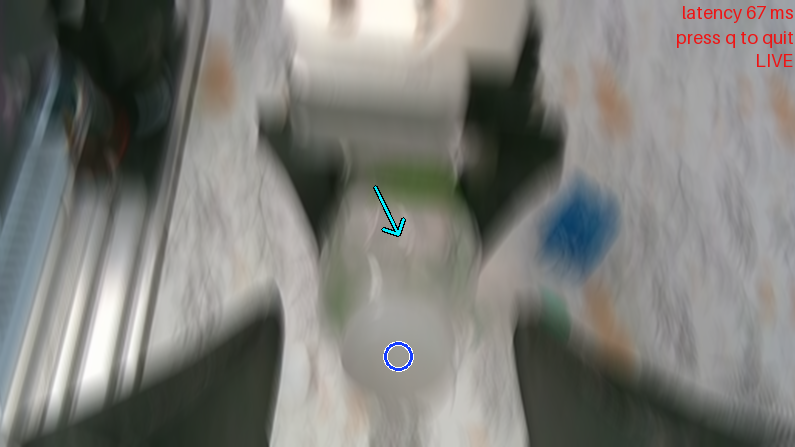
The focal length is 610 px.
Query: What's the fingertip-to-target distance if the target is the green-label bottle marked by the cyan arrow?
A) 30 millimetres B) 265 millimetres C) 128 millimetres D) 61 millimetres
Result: D)
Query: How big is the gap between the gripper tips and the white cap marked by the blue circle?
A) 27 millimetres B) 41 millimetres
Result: A)
